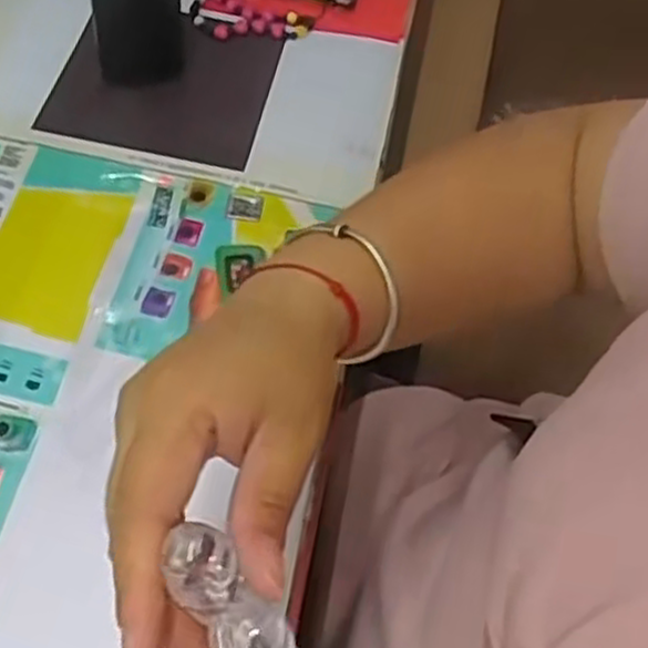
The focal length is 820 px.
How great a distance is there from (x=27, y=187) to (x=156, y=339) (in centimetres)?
14.1

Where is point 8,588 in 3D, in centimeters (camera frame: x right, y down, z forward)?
(-14.9, 12.3, 38.4)

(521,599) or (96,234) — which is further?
(96,234)

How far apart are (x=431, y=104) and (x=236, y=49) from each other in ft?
1.218

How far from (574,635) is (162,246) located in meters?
0.307

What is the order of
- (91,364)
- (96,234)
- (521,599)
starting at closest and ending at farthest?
(521,599) → (91,364) → (96,234)

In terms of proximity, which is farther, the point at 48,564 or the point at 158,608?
the point at 48,564

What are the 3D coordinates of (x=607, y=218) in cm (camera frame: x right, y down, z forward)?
(11.8, -4.6, 36.3)

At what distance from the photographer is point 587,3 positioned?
0.864 meters

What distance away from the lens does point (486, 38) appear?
863 mm

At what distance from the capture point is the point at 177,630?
0.253 m

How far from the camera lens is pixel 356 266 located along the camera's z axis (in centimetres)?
34.2

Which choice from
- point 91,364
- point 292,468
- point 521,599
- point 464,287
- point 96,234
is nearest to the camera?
point 292,468

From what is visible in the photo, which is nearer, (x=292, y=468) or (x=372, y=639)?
(x=292, y=468)

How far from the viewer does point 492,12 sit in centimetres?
84.1

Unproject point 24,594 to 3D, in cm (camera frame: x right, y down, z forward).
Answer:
(-14.0, 12.6, 38.4)

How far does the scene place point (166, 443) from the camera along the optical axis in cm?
24.5

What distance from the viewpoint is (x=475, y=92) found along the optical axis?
2.963ft

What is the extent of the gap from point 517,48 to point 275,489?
75.8 centimetres

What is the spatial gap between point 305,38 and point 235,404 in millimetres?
410

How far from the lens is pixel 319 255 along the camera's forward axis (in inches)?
13.55

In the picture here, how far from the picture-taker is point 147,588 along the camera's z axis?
0.237m

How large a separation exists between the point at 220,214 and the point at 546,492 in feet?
0.872
